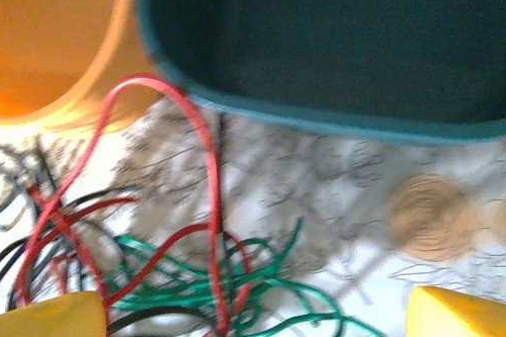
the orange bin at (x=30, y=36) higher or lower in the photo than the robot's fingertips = Higher
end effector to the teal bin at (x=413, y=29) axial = 12.5 centimetres
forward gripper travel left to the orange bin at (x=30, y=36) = 18.2 centimetres
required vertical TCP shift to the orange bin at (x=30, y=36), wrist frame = 3.8 centimetres up
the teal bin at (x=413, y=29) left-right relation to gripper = Right
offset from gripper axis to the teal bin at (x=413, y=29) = 7.7 centimetres right, 4.8 centimetres up
